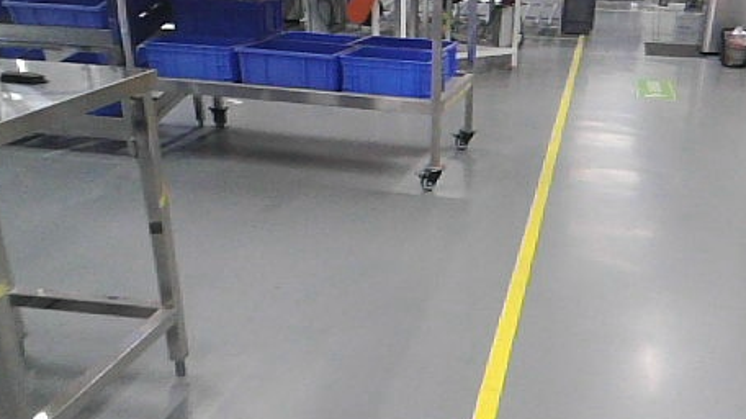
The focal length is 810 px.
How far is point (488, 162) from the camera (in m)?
4.078
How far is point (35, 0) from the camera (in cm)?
386.0
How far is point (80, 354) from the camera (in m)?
2.241
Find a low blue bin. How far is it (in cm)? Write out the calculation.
Location: (293, 63)
Opposite edges: (239, 55), (340, 64)
Span in pixels = √((340 - 239)² + (64 - 55)²) = 101 px
Actual span ≈ 47.4 cm
Distance from the camera = focal length × actual span / span in pixels = 810 × 47.4 / 101 = 380.1 cm
